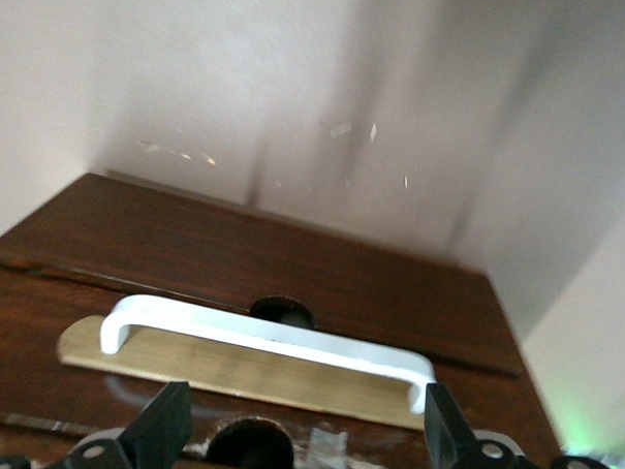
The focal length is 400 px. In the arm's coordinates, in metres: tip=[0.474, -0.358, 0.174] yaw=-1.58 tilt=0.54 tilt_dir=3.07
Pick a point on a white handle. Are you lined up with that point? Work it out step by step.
White handle: at (269, 342)
Spot straight below the gripper: (313, 336)
Gap right in the image ≈ -0.021 m
Gap up in the image ≈ 0.001 m
Image right, in the arm's axes = (cos(yaw), sin(yaw)) = (cos(-1.58), sin(-1.58)) = (-0.009, -1.000)
Image up, in the arm's axes = (-sin(yaw), cos(yaw)) = (1.000, -0.009)
Move = gap right × image right + gap up × image up = -0.021 × (-0.009, -1.000) + 0.001 × (1.000, -0.009) = (0.001, 0.021) m
New position = tip + move = (0.474, -0.358) + (0.001, 0.021) = (0.475, -0.337) m
Length of the move = √(0.001² + 0.021²) = 0.021 m
Lined up (within 0.02 m)? 0.021 ≥ 0.02, so no
